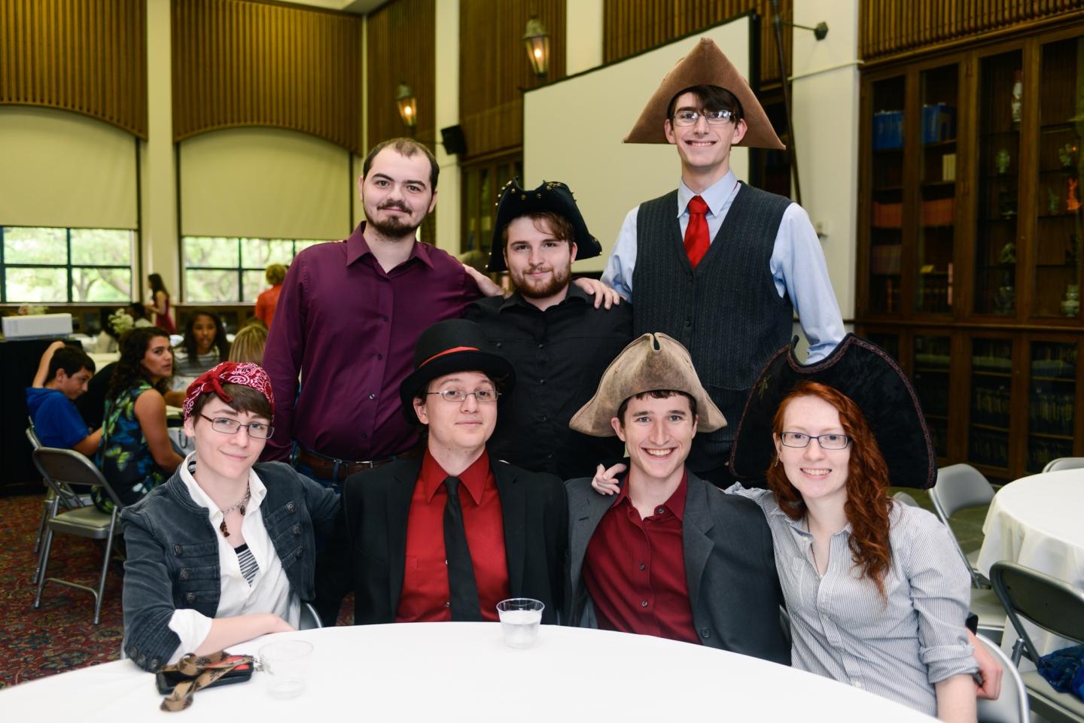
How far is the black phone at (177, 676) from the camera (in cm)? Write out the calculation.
Edges: (156, 679), (253, 663)
True span across the line of sight ≈ 15.5 cm
Span in the image = √((253 − 156)² + (679 − 663)²) = 98 px
Focal length ≈ 890 px
Distance = focal length × true span ÷ span in the image = 890 × 15.5 ÷ 98 = 140.8 cm
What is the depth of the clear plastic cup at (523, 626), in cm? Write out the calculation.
Edges: (520, 597), (520, 648)
True span across the line of sight ≈ 8.8 cm
Span in the image = 648 − 597 = 51 px
Distance = focal length × true span ÷ span in the image = 890 × 8.8 ÷ 51 = 153.6 cm
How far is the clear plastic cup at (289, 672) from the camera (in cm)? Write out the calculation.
Edges: (285, 638), (285, 699)
True span across the line of sight ≈ 9.4 cm
Span in the image = 699 − 638 = 61 px
Distance = focal length × true span ÷ span in the image = 890 × 9.4 ÷ 61 = 137.1 cm
